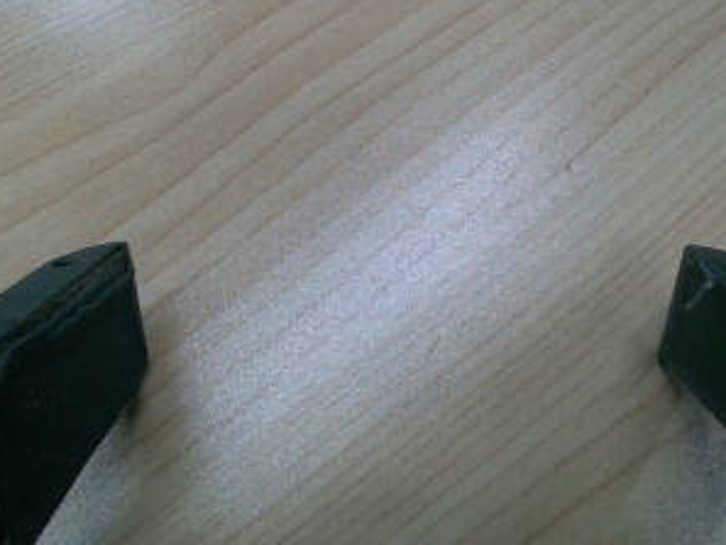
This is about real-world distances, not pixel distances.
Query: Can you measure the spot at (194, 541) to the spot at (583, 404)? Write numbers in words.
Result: seventy millimetres
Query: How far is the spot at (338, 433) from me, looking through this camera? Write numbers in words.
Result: ninety-two millimetres
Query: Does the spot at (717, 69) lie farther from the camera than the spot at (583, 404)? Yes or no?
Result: yes
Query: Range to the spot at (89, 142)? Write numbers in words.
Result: one hundred fifteen millimetres
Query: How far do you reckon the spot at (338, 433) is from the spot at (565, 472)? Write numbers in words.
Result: thirty-nine millimetres
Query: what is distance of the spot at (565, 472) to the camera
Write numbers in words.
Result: ninety millimetres
